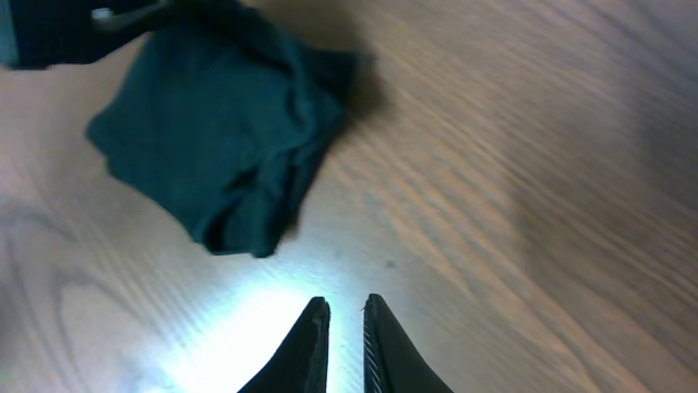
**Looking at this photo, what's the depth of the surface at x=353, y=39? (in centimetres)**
28.5

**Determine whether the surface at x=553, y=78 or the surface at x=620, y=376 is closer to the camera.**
surface at x=620, y=376

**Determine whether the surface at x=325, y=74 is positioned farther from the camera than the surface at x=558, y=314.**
yep

